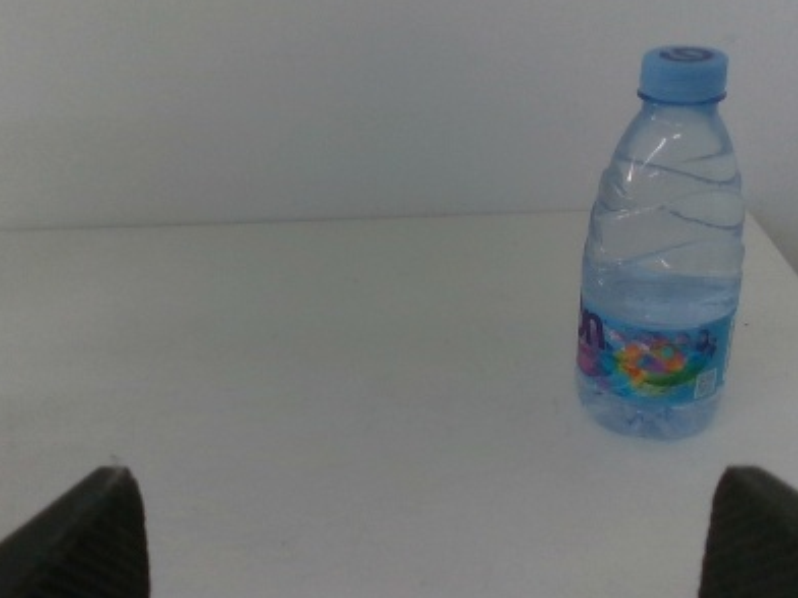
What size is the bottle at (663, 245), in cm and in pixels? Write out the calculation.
Actual span ≈ 16.5 cm
Endpoints: (647, 435), (680, 48)
Span in the image = sqrt((680 - 647)^2 + (435 - 48)^2) = 388 px
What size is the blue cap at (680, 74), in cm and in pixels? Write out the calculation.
Actual span ≈ 2.9 cm
Endpoints: (642, 74), (725, 74)
Span in the image = 725 - 642 = 83 px
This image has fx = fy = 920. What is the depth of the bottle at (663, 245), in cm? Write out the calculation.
Depth = focal length * actual span / span in the image = 920 * 16.5 / 388 = 39.1 cm
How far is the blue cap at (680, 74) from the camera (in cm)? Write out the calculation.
Depth = focal length * actual span / span in the image = 920 * 2.9 / 83 = 32.1 cm
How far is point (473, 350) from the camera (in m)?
0.489
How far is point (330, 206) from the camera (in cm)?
65.4
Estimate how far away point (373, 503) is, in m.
0.385
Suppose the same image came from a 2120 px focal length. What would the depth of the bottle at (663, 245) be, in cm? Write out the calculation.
Depth = focal length * actual span / span in the image = 2120 * 16.5 / 388 = 90.2 cm
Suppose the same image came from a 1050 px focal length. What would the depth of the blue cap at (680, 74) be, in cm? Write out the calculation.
Depth = focal length * actual span / span in the image = 1050 * 2.9 / 83 = 36.7 cm
